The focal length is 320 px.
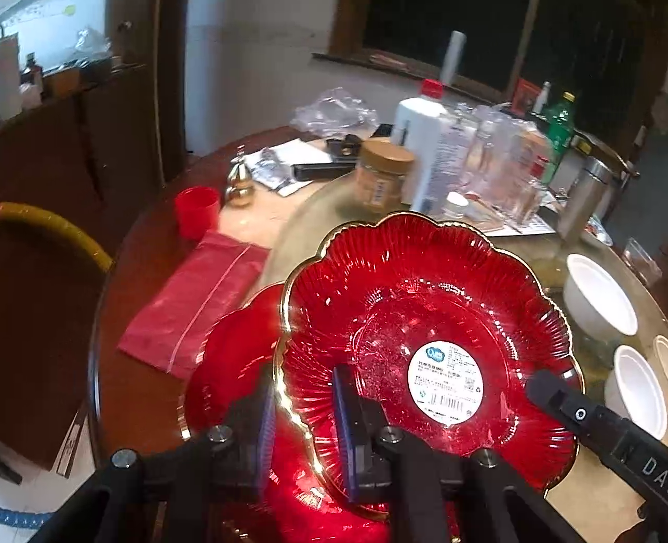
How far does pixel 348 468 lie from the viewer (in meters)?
0.069

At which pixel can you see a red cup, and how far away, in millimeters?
[196, 206], 353 millimeters

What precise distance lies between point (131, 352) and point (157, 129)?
4.593 feet

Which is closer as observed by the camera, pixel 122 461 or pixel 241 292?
pixel 122 461

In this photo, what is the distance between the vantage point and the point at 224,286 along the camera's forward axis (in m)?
0.290

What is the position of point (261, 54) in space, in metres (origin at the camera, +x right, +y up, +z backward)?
(-0.336, 1.092, -1.310)

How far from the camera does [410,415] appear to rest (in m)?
0.130

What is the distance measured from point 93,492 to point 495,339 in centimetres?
19.0

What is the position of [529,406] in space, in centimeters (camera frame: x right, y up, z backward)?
(10.4, -6.8, -13.4)

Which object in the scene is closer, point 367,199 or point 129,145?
point 367,199

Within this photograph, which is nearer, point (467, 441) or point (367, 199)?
point (467, 441)

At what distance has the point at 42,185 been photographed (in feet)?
2.038

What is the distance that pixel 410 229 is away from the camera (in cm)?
17.5

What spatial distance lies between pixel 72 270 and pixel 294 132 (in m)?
0.776

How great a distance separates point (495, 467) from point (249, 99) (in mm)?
1766

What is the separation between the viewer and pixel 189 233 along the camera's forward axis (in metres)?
0.349

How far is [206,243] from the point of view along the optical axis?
0.333 meters

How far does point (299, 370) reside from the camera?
0.393 ft

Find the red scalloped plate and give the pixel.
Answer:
(424,323)
